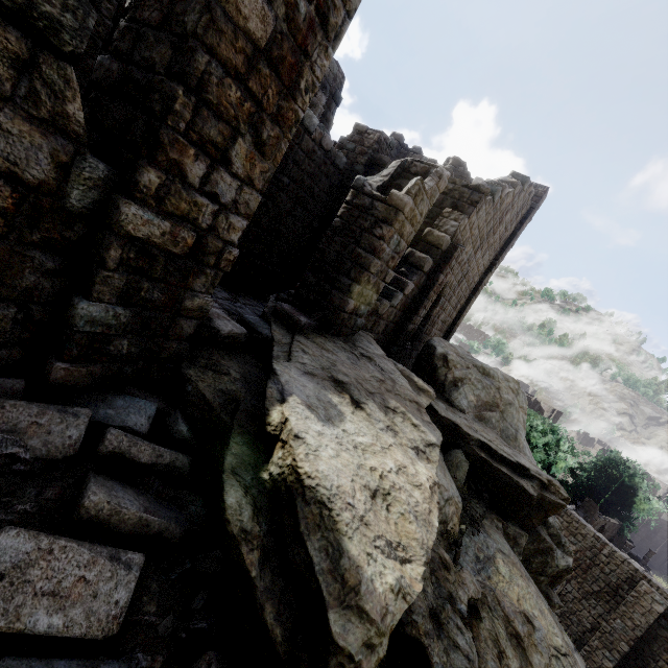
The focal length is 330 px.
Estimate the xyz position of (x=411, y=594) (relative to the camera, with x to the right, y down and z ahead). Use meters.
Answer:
(0.62, 2.06, 2.65)

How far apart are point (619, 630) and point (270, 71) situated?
2992 centimetres

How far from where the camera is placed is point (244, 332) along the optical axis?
544 centimetres

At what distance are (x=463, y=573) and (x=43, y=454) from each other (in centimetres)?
542

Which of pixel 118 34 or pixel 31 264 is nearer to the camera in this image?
pixel 31 264

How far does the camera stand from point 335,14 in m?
3.33

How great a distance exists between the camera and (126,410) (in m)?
3.57

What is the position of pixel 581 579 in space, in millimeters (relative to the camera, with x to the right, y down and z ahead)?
(15702, 15570, 21156)

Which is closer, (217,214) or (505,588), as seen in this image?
(217,214)

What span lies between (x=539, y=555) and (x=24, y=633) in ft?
45.6

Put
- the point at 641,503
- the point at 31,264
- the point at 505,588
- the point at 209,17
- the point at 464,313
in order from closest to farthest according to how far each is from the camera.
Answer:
the point at 209,17 < the point at 31,264 < the point at 505,588 < the point at 464,313 < the point at 641,503

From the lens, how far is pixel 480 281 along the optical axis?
1958 centimetres

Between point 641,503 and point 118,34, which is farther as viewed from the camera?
point 641,503

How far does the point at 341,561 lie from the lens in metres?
2.49

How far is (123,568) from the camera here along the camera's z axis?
2.40 meters

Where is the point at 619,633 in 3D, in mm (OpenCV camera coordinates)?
(16079, 16843, 18812)

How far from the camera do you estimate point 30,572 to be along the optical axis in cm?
206

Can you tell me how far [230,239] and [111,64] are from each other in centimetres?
181

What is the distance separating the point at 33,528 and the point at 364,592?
241 centimetres

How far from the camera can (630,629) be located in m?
18.5

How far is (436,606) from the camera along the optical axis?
14.5ft

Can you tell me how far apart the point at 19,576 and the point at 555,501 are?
498 inches

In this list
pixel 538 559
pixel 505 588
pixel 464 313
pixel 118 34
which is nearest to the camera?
pixel 118 34
